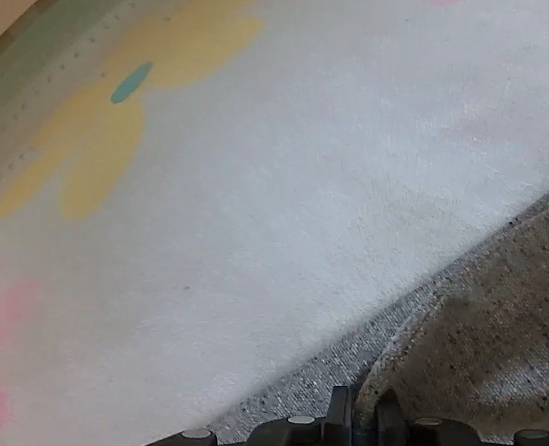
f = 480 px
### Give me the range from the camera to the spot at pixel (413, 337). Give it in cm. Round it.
14cm.

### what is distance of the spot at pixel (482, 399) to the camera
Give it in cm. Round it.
13cm.

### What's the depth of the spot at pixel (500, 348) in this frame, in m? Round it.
0.13m.

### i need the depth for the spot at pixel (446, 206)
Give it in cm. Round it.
18cm.

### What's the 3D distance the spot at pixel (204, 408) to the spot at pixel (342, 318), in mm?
68mm.

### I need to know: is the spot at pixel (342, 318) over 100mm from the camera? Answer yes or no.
Yes.

